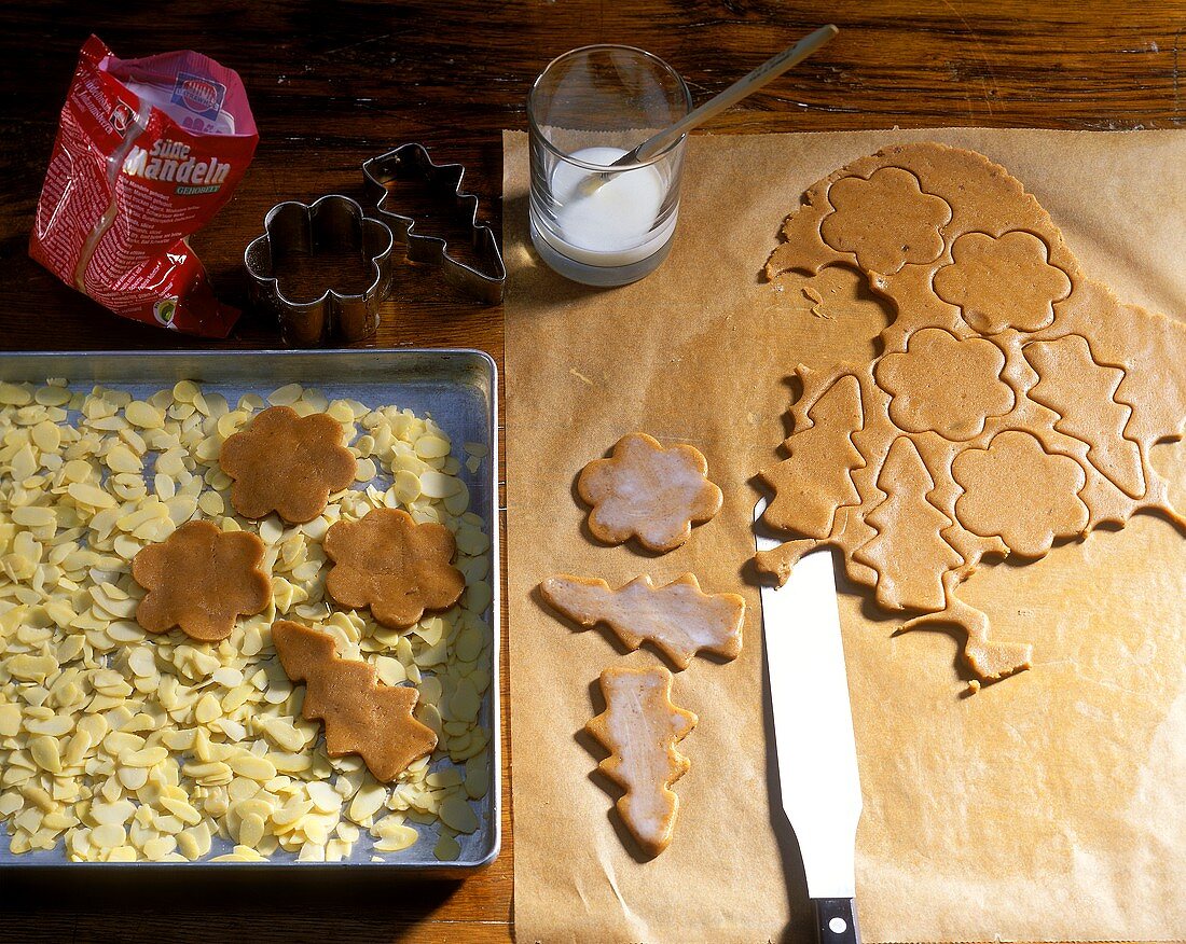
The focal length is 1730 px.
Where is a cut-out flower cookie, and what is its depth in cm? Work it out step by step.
Position in the image: (648, 494)
Edges: (579, 494), (720, 493)
Apparent size = √((720 − 579)² + (494 − 493)²) = 141 px
True size ≈ 6.0 cm
Depth = focal length × true size ÷ apparent size = 1730 × 6.0 ÷ 141 = 73.6 cm
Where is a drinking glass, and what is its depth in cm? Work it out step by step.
Position in the image: (585, 148)
Edges: (601, 285), (607, 45)
Apparent size = √((607 − 601)² + (285 − 45)²) = 240 px
True size ≈ 10.8 cm
Depth = focal length × true size ÷ apparent size = 1730 × 10.8 ÷ 240 = 77.8 cm
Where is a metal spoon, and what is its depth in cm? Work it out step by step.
Position in the image: (718, 105)
Edges: (580, 190), (837, 28)
Apparent size = √((837 − 580)² + (190 − 28)²) = 304 px
True size ≈ 12.6 cm
Depth = focal length × true size ÷ apparent size = 1730 × 12.6 ÷ 304 = 71.7 cm
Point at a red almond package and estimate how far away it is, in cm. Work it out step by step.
Position in the image: (142, 183)
Edges: (128, 316), (162, 55)
Apparent size = √((162 − 128)² + (316 − 55)²) = 263 px
True size ≈ 11.0 cm
Depth = focal length × true size ÷ apparent size = 1730 × 11.0 ÷ 263 = 72.4 cm
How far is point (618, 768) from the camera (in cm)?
68.9
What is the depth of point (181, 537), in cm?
71.7
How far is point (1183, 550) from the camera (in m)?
0.734
